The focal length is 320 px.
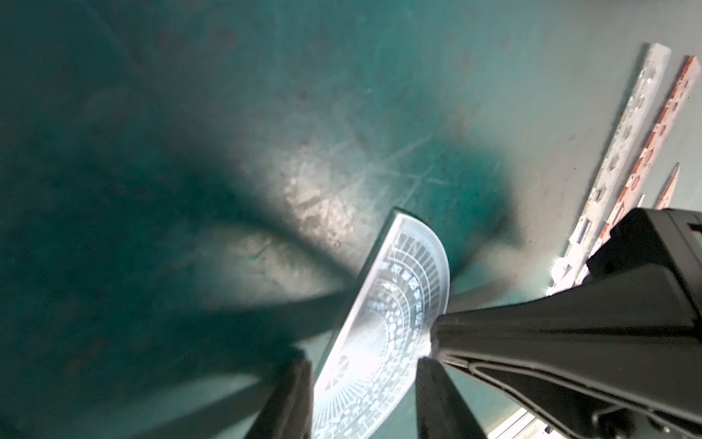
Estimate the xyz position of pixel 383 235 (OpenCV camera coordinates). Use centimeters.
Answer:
(1.0, 0.4, 9.3)

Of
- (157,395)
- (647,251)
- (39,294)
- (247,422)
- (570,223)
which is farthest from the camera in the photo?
(570,223)

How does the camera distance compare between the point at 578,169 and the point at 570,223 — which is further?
the point at 570,223

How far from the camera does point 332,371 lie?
103 millimetres

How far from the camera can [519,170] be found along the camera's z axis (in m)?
0.120

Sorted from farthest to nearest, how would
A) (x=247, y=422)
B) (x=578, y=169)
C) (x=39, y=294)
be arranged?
(x=578, y=169) > (x=247, y=422) > (x=39, y=294)

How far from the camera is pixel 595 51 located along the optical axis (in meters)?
0.117

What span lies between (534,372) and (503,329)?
1.5cm

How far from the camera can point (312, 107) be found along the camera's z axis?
65 millimetres

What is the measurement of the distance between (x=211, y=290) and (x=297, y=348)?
0.108 ft

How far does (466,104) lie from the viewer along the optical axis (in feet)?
0.293

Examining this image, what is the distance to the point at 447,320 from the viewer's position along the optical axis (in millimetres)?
115

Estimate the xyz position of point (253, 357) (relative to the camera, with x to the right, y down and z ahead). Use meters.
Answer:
(-0.024, 0.032, 0.085)

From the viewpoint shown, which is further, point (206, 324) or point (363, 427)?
point (363, 427)

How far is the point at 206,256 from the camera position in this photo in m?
0.067

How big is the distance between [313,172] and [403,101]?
0.091 feet

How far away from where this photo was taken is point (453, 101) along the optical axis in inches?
3.37

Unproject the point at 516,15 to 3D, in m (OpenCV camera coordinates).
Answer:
(0.047, -0.054, 0.085)

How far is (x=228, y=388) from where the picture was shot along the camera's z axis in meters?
0.085

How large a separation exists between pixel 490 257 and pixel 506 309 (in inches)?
1.13

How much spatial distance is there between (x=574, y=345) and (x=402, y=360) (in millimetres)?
57

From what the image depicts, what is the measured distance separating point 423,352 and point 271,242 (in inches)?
3.36

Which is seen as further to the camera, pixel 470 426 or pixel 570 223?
pixel 570 223
